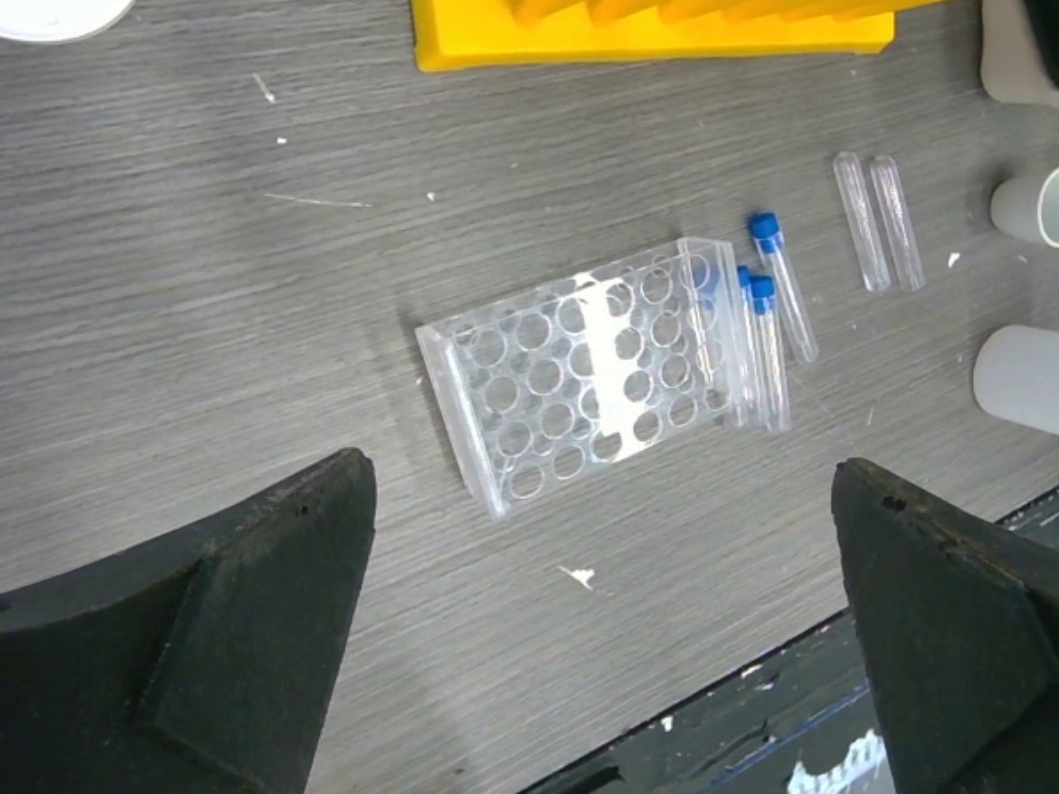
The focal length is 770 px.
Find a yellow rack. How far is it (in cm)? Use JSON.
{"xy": [522, 0], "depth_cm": 28.4}
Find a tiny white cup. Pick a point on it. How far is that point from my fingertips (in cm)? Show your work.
Where the fingertips would meet: pixel (600, 464), depth ≈ 14.9 cm
Tiny white cup: pixel (1040, 205), depth ≈ 41.9 cm
Ahead = object depth - fingertip depth = 41.9 - 14.9 = 27.0 cm
Right of the fingertips ≈ 23.7 cm
Down from the fingertips ≈ -10.9 cm
Straight-line distance = √(ahead² + right² + down²) = √(27.0² + 23.7² + (-10.9)²) = 37.5 cm
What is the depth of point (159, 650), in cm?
7.8
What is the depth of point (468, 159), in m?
0.30
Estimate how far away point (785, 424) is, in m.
0.41
